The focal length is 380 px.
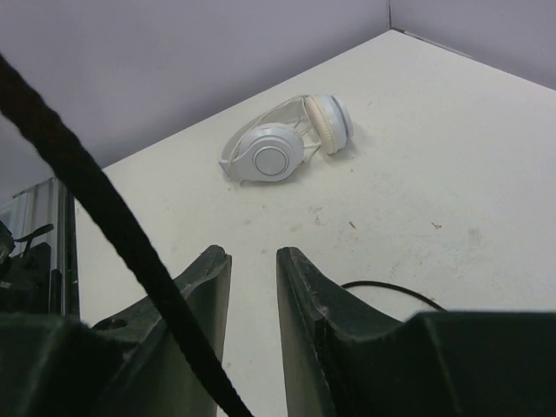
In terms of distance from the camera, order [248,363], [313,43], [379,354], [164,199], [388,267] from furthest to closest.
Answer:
[313,43] > [164,199] > [388,267] > [248,363] > [379,354]

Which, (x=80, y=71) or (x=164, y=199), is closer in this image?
(x=164, y=199)

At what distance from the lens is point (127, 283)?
0.48 m

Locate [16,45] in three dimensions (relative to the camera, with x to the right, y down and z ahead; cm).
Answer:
(-40.9, -25.4, 56.2)

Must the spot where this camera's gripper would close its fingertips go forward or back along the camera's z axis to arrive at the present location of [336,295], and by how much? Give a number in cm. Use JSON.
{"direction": "back", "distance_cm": 5.6}

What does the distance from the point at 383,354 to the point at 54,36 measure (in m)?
0.71

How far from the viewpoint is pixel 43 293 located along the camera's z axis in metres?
0.49

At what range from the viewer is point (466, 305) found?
0.36 meters

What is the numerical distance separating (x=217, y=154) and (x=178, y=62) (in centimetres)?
19.9

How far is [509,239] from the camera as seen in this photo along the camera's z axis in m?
0.39

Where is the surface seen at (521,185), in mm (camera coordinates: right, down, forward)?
(275, -26, 436)

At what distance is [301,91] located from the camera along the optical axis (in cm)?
70.3

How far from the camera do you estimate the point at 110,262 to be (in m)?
0.51

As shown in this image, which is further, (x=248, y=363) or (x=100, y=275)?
(x=100, y=275)

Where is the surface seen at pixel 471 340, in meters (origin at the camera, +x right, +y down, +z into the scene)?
(0.017, 0.012, 0.034)

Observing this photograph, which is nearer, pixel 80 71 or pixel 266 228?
pixel 266 228

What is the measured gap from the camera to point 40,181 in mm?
700

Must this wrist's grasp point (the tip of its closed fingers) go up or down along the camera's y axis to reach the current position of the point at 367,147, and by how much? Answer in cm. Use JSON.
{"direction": "up", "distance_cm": 10.6}

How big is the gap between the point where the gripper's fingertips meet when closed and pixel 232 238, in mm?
343

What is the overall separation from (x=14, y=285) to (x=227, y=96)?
496 mm

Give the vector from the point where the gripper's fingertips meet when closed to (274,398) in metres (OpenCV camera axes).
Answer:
(0.007, 0.153, 0.190)

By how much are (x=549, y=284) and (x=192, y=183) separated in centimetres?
46.2

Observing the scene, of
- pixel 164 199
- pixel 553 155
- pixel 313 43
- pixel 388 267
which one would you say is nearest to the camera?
pixel 388 267

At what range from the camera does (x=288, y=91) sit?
71.7cm

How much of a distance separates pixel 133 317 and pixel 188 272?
0.04m

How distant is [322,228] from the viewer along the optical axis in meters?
0.46

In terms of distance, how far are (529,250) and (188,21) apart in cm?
60.7
